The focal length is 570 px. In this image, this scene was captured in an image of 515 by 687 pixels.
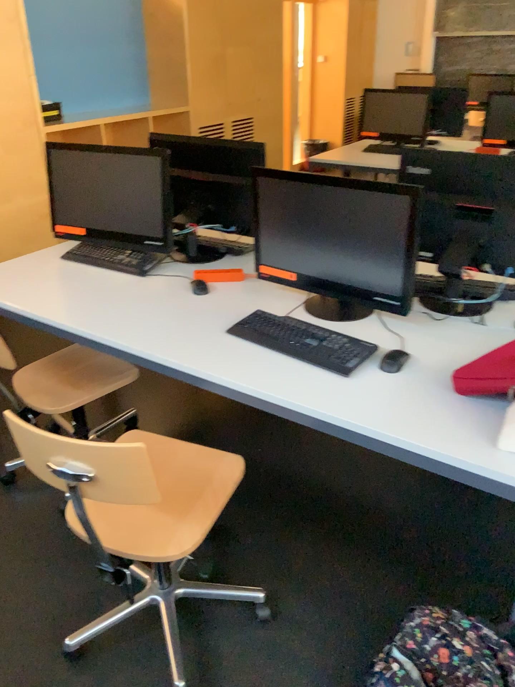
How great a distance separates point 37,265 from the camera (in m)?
2.38

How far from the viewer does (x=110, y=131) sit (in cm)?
418

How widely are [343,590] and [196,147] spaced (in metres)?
1.78

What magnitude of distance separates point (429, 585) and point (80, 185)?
1957 millimetres

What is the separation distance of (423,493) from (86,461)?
1438 millimetres

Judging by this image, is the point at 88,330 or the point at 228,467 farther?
the point at 88,330

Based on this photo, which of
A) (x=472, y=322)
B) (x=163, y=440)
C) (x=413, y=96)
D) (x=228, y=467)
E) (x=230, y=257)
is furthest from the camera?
(x=413, y=96)

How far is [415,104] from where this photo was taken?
4508 millimetres

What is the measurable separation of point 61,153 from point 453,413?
6.04ft

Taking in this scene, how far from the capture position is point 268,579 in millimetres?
1834

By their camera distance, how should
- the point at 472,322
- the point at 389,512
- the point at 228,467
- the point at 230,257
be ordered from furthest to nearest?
the point at 230,257 > the point at 389,512 > the point at 472,322 > the point at 228,467

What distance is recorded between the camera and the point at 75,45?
436 centimetres

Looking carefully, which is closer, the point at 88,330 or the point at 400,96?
the point at 88,330

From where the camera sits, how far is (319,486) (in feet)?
7.31

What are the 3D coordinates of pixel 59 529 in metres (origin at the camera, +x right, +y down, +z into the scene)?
(-0.71, 0.69, 2.05)

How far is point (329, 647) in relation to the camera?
5.33 feet

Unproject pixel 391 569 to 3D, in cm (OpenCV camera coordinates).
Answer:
(44, 76, 186)

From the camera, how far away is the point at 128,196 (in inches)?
88.0

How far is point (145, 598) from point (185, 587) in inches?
4.7

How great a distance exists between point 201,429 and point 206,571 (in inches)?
32.0

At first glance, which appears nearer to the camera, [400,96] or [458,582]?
[458,582]

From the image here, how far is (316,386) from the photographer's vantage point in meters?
1.52

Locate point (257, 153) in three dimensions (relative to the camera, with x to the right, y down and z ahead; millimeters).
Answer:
(5, -748, 2330)
